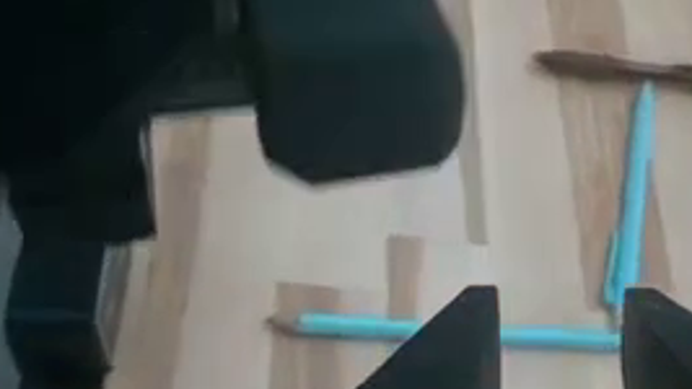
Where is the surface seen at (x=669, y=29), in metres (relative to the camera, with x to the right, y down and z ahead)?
(0.184, -0.094, 0.456)

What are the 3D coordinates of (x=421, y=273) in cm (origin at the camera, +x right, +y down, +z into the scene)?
(3.2, 3.2, 34.5)

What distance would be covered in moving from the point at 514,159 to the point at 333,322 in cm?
12.1

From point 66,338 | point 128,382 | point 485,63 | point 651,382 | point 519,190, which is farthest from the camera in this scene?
point 485,63

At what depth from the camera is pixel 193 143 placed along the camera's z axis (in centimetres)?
35.5

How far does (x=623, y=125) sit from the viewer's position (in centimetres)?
41.0

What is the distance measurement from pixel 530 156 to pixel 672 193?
76mm

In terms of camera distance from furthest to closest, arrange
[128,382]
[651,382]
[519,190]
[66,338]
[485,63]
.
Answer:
[485,63] > [519,190] > [128,382] > [66,338] > [651,382]

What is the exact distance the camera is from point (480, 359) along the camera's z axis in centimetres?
8.3

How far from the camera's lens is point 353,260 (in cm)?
34.3

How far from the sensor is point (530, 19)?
1.428 ft

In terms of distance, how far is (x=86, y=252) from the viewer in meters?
0.266

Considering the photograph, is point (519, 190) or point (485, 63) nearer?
point (519, 190)

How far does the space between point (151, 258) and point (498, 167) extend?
0.155m

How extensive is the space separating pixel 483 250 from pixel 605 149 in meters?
0.092

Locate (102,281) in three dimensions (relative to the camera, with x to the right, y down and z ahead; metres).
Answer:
(-0.070, 0.026, 0.264)

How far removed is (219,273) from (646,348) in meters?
0.253

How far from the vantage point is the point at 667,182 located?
15.64 inches

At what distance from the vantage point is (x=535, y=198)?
1.235ft

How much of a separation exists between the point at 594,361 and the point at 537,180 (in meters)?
0.088

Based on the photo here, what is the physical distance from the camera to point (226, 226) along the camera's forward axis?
340 millimetres

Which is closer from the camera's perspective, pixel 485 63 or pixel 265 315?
pixel 265 315

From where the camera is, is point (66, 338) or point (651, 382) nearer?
point (651, 382)
